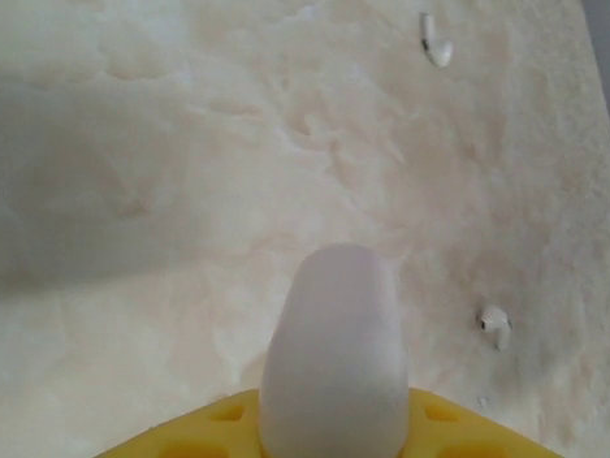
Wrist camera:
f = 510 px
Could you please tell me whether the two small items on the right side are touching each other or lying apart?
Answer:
Lying apart
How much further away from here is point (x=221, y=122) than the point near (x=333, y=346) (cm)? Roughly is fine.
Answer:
12
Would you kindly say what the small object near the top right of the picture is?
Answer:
An earbud
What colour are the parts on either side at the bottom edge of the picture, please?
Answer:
Yellow
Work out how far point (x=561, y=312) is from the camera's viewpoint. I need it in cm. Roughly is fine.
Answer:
38
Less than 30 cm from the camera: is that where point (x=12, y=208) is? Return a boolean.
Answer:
True
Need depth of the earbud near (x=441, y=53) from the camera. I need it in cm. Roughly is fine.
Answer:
31
